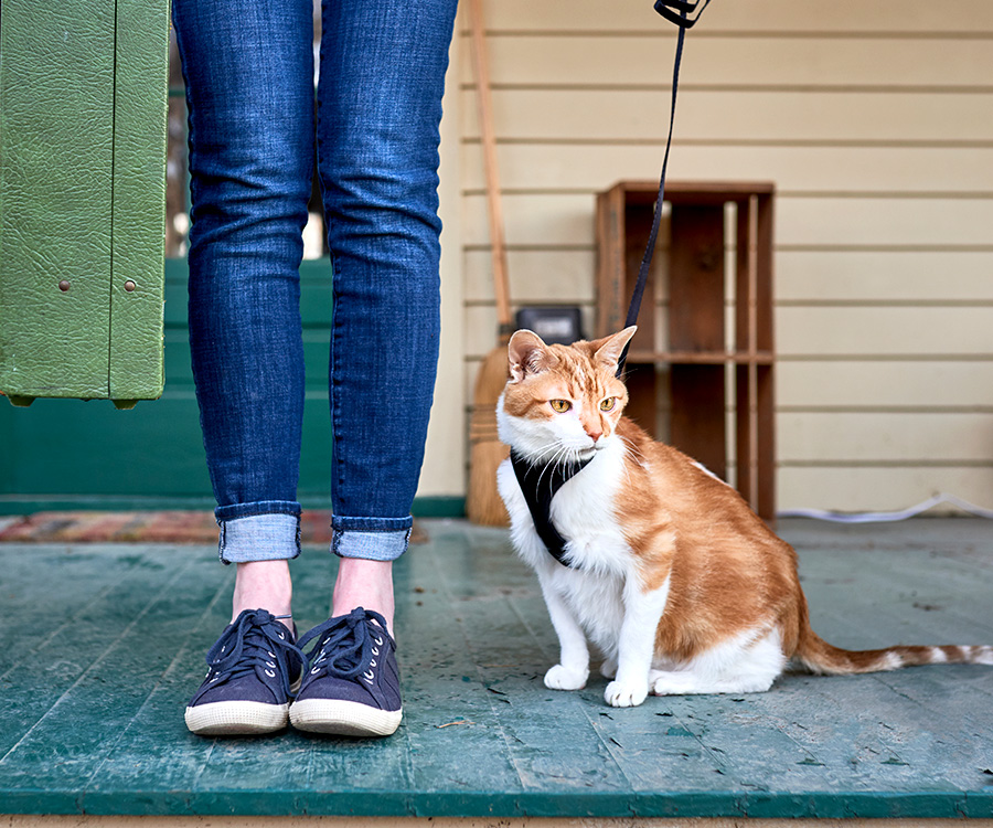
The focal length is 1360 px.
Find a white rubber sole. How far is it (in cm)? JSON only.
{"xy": [343, 718], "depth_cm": 113.9}
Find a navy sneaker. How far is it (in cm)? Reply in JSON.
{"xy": [350, 679], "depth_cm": 117.0}
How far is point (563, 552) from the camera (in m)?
1.335
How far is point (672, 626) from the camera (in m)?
1.373
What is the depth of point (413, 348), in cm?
126.2
